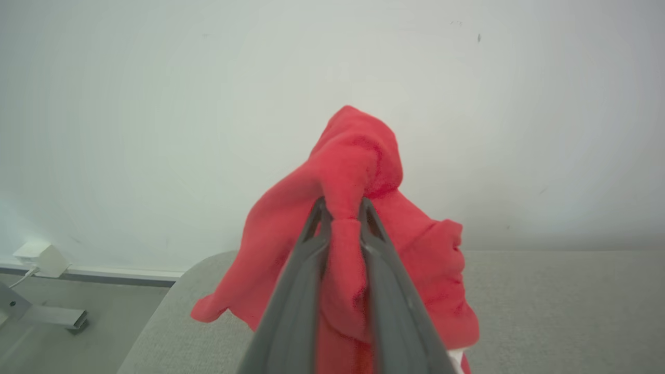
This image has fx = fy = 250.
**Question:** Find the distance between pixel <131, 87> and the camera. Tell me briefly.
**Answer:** Pixel <131, 87> sits 14.5 in from the camera.

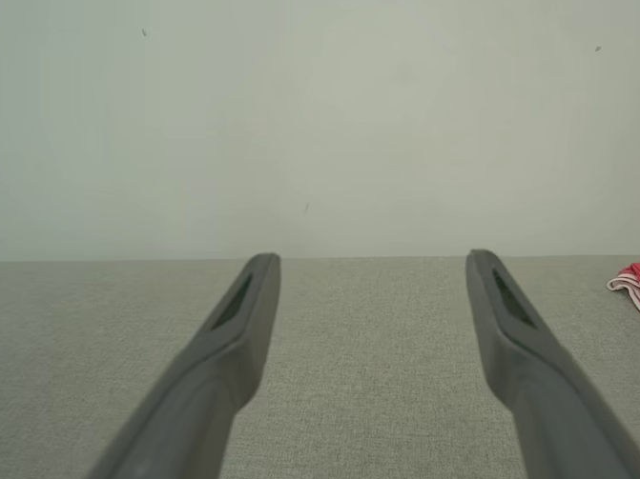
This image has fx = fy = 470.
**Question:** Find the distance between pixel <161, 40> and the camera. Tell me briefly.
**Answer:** Pixel <161, 40> sits 25.2 in from the camera.

